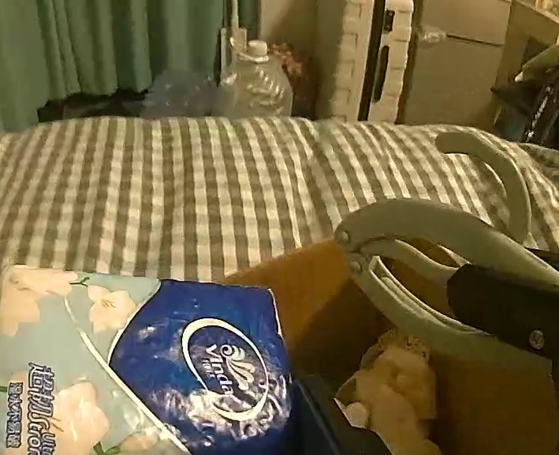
What's the depth to pixel (129, 27)? Tell me briefly.
Pixel (129, 27) lies at roughly 187.8 cm from the camera.

please estimate depth for pixel (527, 321)
Use a full sentence.
Seen from the camera, pixel (527, 321) lies at a depth of 11.6 cm.

Estimate the distance between the camera and pixel (458, 186). Tell me briefly.
Pixel (458, 186) appears at a camera distance of 43.3 cm.

Camera distance of pixel (368, 94)? Tell me briefly.
Pixel (368, 94) lies at roughly 172.1 cm from the camera.

What is the distance between the camera and pixel (244, 158)? Tell me briefly.
The range from the camera to pixel (244, 158) is 43.6 cm.

What is the distance between the camera and pixel (270, 428)? Tell me briefly.
The photo places pixel (270, 428) at a depth of 10.1 cm.

From where this photo was taken, how far away is pixel (16, 16)? Tell me briefly.
In camera coordinates, pixel (16, 16) has a depth of 145.8 cm.

